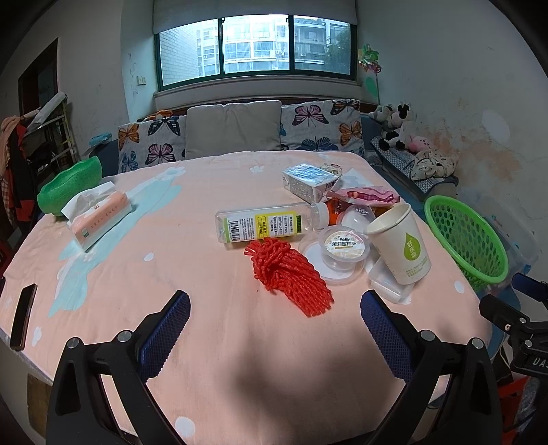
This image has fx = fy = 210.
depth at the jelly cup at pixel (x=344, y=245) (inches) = 11
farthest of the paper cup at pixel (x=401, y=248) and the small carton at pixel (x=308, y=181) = small carton
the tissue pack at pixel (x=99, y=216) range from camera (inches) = 13
